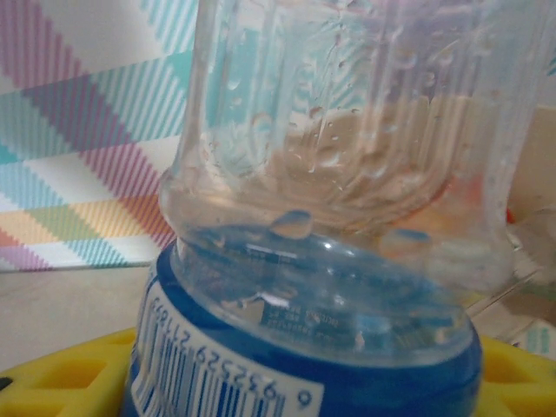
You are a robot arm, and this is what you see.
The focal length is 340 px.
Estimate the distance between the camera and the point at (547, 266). About 222mm from the camera.
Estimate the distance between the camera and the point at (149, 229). About 535mm from the camera.
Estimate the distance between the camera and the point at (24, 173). About 459mm from the camera.
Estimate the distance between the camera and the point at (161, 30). About 294mm from the camera.
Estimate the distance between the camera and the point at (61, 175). About 455mm from the camera.
